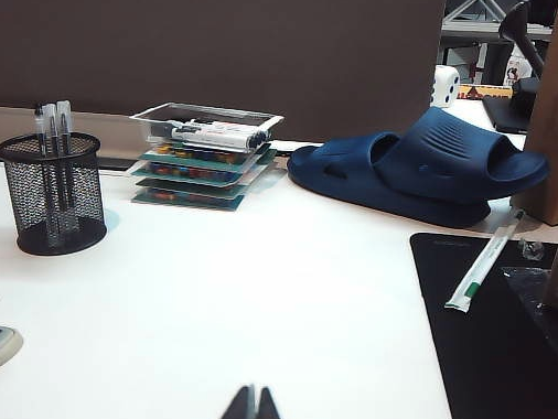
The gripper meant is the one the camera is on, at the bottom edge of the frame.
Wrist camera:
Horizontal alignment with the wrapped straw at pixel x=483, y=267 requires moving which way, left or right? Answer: right
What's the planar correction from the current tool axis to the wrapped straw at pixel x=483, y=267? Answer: right by 17.3 cm, down by 21.6 cm
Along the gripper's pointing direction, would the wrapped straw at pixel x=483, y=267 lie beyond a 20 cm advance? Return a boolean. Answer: true
